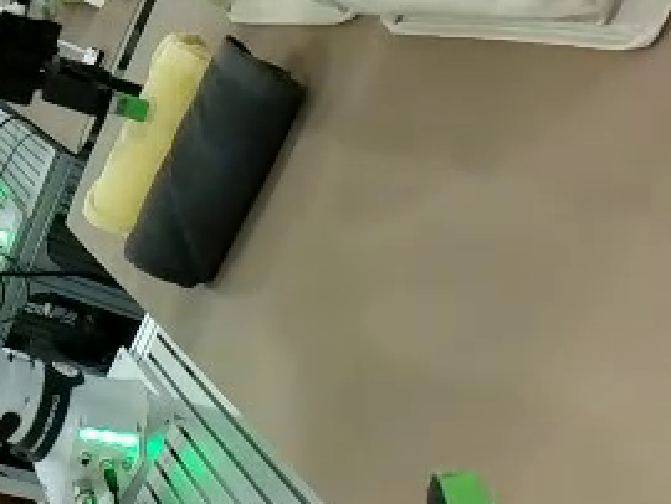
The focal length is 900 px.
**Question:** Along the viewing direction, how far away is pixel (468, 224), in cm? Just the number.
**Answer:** 55.4

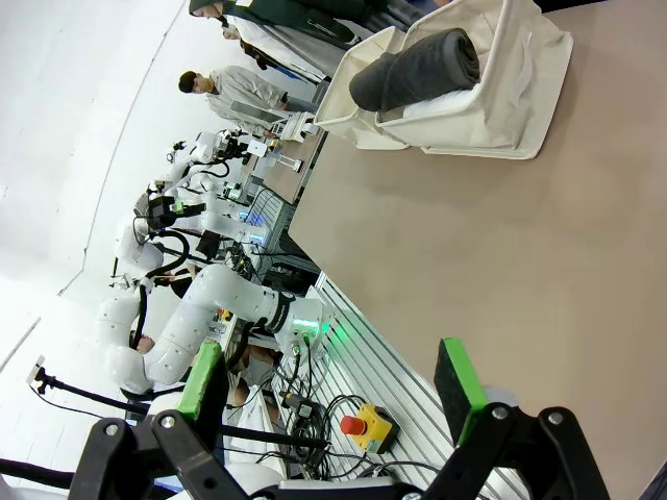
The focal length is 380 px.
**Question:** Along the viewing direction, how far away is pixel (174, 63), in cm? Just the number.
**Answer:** 359.8

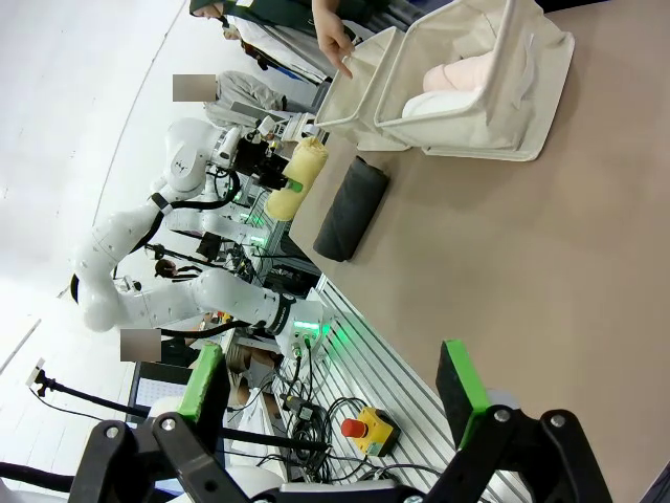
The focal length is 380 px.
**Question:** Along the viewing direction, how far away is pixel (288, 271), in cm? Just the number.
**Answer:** 243.5

